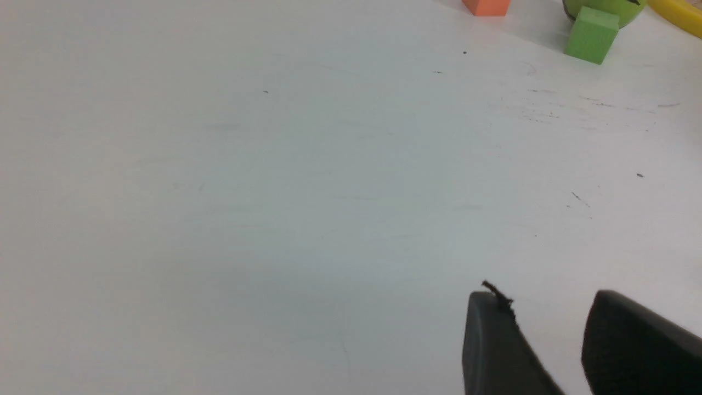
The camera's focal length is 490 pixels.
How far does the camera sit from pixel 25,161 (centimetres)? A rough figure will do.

approximately 27 centimetres

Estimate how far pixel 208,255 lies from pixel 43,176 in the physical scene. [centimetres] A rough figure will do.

approximately 11 centimetres

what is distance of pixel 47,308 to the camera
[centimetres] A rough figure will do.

approximately 21 centimetres

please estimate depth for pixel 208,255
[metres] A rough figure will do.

approximately 0.24 metres

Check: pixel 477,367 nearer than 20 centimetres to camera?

yes

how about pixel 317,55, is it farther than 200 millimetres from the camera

yes

